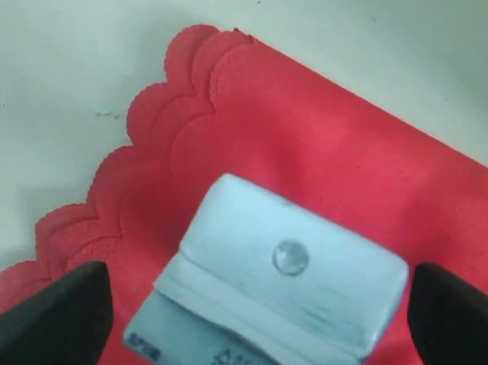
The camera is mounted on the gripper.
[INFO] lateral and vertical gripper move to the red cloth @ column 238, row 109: 1 centimeter to the left, then 4 centimeters up
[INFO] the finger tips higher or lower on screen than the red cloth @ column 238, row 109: lower
